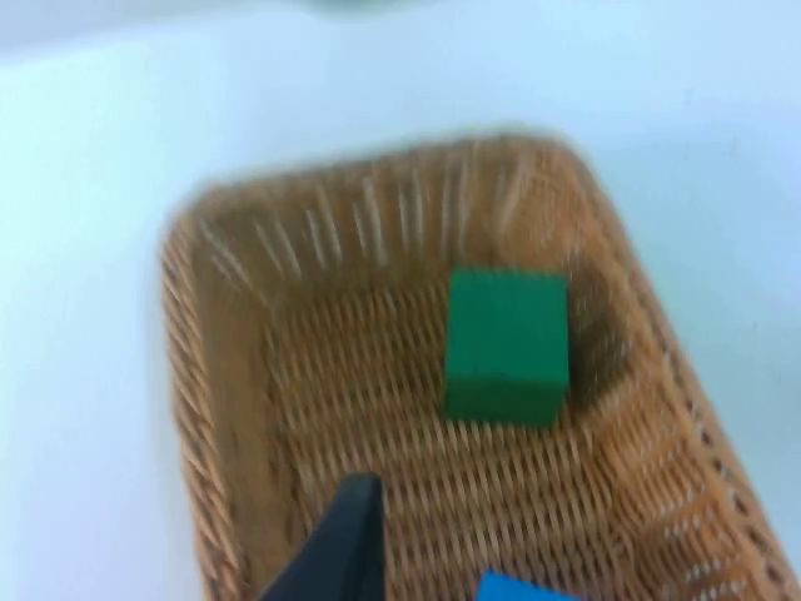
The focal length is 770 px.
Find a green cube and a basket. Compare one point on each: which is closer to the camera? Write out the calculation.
Green cube: pixel (507, 374), depth ≈ 30.3 cm
Basket: pixel (307, 278), depth ≈ 37.1 cm
Depths: 30.3 < 37.1
Closer to the camera: green cube
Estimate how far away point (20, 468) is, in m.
0.345
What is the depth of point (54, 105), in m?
0.456
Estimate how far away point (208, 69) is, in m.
0.472
